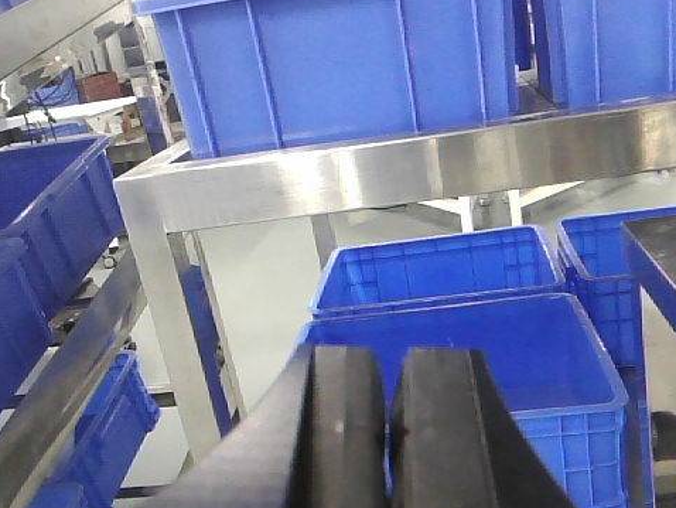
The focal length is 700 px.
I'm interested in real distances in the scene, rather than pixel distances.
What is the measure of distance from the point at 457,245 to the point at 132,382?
67.1 centimetres

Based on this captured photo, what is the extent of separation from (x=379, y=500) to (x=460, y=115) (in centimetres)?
58.6

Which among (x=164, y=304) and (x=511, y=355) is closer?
(x=164, y=304)

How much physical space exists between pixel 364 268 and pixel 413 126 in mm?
752

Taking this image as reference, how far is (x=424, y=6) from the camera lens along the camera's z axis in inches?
24.02

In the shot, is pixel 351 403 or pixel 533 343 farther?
pixel 533 343

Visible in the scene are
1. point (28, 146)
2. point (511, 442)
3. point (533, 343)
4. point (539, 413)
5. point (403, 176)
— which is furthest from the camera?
point (28, 146)

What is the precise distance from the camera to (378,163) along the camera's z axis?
60.8 cm

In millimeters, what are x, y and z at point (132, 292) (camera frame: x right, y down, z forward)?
(-319, 60, 1107)

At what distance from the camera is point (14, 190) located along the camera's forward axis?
1.322 metres

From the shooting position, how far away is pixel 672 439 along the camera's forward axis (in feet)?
2.047

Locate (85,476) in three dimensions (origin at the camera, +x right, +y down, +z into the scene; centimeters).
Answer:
(-40.1, 35.4, 114.5)

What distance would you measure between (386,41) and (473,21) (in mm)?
78

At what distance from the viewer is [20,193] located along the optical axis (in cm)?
132.1

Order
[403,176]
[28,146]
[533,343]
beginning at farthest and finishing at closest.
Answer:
[28,146], [533,343], [403,176]

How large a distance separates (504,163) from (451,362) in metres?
0.514

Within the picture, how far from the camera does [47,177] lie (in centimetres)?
130.0

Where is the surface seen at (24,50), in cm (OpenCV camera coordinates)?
(-41.6, -27.2, 95.0)

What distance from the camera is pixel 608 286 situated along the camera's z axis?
1.066 metres

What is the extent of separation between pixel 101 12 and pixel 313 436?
1.194 metres

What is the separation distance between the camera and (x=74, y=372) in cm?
93.4

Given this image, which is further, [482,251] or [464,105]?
[482,251]

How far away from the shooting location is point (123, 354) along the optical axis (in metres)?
1.338
